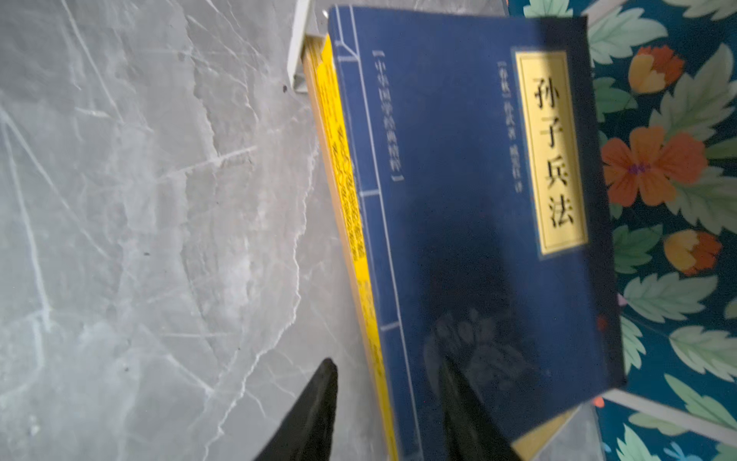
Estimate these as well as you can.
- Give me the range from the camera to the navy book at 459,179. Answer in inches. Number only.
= 4.5
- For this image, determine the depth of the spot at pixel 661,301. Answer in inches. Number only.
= 10.3
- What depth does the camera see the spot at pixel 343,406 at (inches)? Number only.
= 6.6
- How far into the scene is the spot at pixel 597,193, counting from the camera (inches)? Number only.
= 5.5
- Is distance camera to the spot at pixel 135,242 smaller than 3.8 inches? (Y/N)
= N
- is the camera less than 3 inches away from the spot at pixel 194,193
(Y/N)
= N
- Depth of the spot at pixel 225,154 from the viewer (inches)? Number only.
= 5.9
